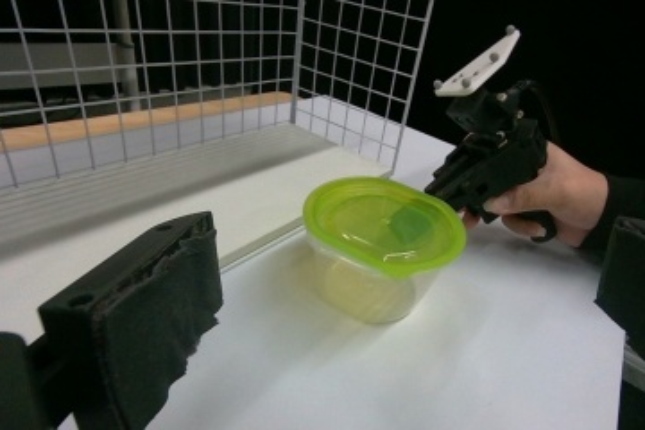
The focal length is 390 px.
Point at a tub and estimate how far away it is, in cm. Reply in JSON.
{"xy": [384, 233], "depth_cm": 28.3}
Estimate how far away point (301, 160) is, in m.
0.406
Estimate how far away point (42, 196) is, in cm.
27.7
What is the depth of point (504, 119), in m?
0.288
